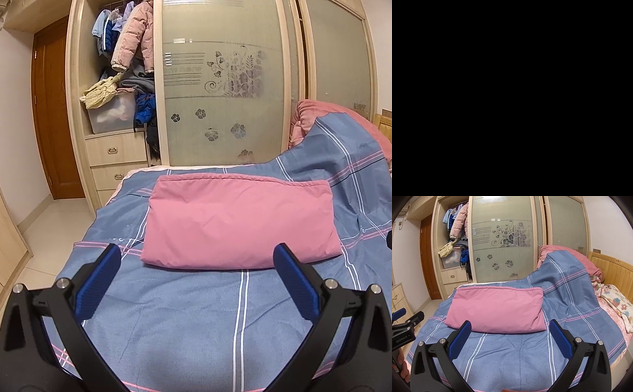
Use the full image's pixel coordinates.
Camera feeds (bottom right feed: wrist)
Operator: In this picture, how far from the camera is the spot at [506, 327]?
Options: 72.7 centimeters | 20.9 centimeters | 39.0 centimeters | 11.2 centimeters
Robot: 39.0 centimeters
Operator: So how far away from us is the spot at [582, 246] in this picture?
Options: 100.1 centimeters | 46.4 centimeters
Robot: 100.1 centimeters
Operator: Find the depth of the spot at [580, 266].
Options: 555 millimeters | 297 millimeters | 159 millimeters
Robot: 555 millimeters
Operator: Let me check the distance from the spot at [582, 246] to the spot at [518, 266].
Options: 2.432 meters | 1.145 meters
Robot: 1.145 meters
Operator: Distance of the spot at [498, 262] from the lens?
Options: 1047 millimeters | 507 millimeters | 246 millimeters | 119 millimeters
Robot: 1047 millimeters
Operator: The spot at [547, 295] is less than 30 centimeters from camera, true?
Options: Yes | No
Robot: No
